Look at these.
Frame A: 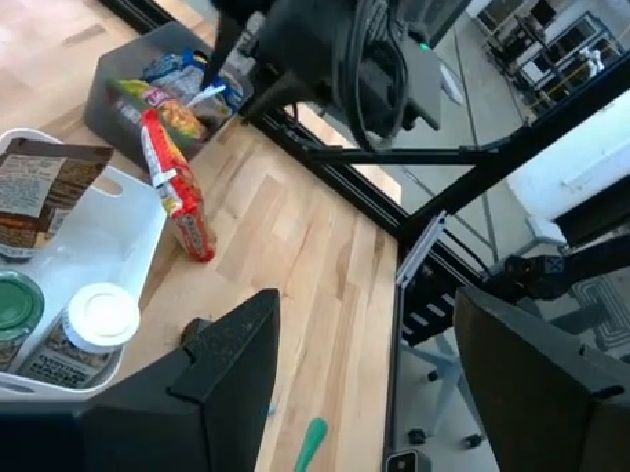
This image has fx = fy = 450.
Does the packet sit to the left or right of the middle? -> left
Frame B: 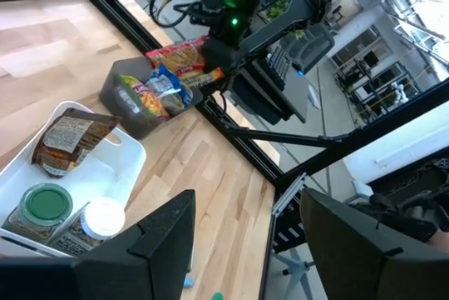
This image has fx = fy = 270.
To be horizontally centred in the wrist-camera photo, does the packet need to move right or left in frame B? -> right
